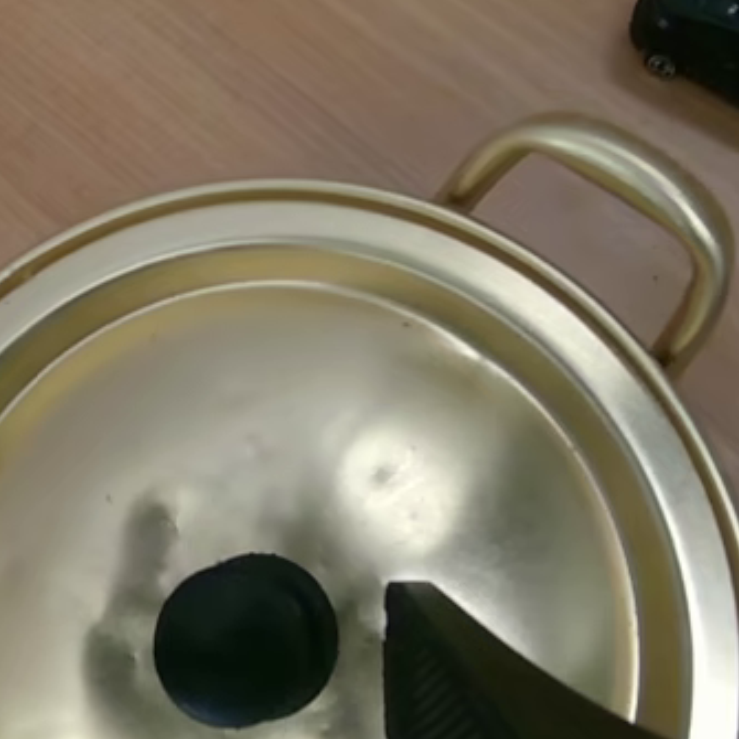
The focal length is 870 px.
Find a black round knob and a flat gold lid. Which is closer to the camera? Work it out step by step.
Black round knob: at (248, 636), depth ≈ 13.1 cm
Flat gold lid: at (426, 473), depth ≈ 15.5 cm
Compare the depths: 13.1 < 15.5
Closer: black round knob
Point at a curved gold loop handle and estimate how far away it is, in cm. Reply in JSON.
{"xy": [603, 173], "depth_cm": 14.5}
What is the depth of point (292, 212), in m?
0.16
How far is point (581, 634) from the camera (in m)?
0.15
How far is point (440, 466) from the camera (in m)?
0.15
